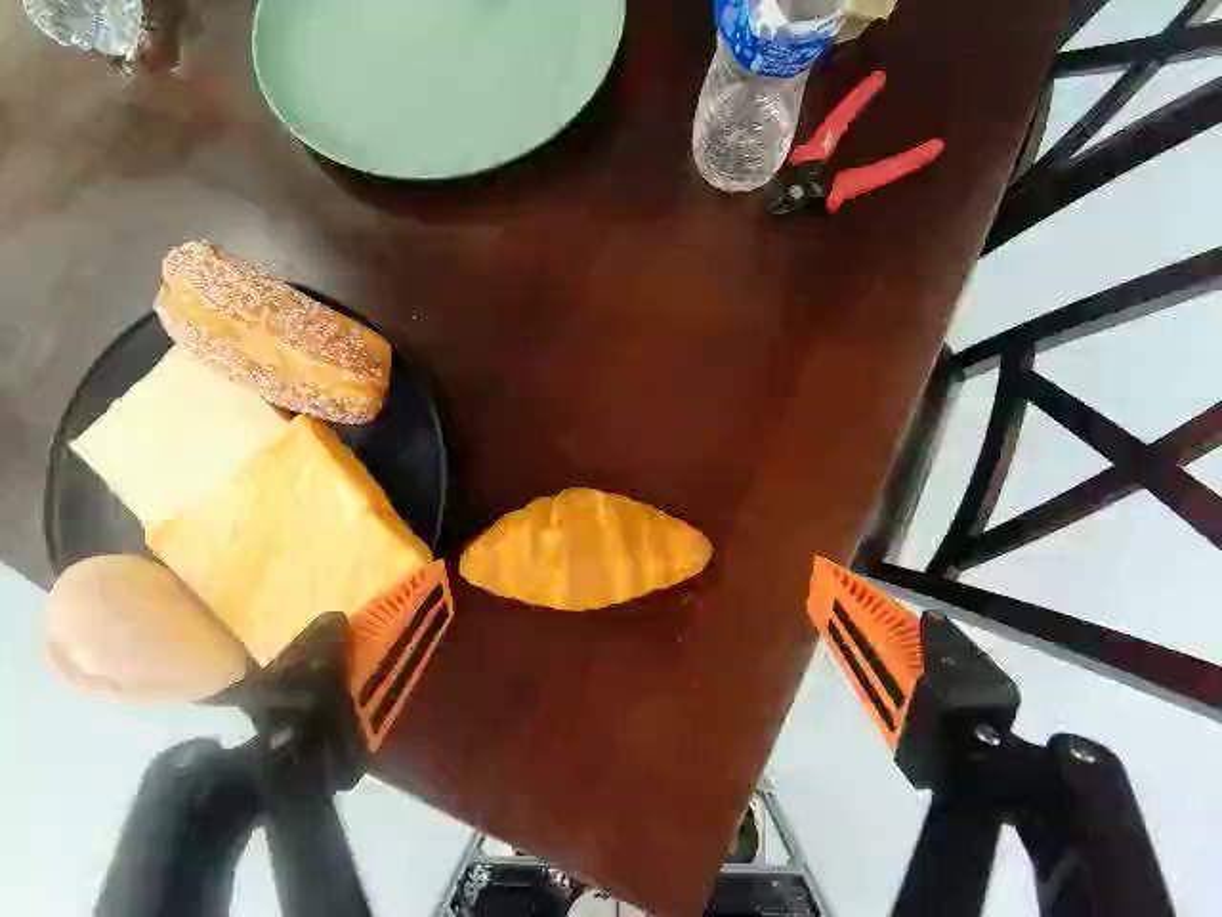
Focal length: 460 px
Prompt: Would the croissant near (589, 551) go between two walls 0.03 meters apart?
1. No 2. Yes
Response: 1.

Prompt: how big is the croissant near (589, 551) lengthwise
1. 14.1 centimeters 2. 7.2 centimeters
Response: 1.

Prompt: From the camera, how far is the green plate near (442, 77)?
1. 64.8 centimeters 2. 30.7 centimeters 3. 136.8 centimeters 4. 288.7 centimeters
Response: 2.

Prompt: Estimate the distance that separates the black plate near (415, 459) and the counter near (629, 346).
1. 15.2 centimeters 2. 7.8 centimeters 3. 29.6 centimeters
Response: 1.

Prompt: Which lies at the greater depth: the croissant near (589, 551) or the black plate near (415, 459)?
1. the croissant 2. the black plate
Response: 2.

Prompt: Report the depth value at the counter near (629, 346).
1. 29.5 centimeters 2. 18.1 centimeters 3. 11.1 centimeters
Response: 1.

